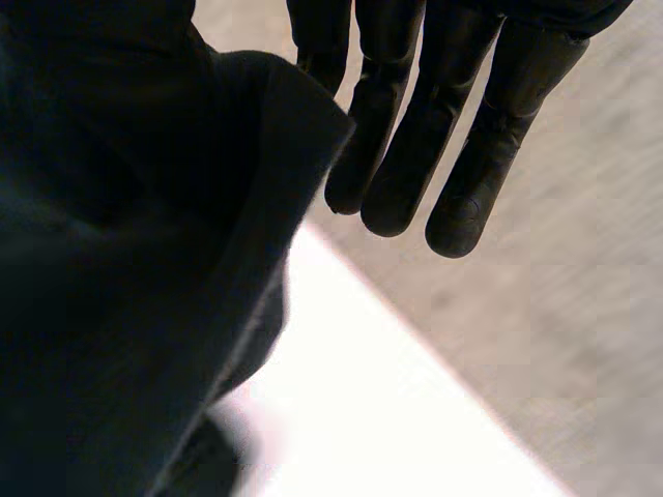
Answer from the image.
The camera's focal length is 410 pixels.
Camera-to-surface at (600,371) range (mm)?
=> 530 mm from the camera.
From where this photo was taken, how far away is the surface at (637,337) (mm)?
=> Roughly 508 mm.
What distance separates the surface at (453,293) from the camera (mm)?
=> Roughly 611 mm.
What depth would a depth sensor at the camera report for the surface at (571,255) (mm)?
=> The surface at (571,255) sits about 535 mm away.
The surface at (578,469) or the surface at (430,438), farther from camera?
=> The surface at (578,469) sits farther back.
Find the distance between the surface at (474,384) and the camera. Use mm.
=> Estimated at 606 mm.
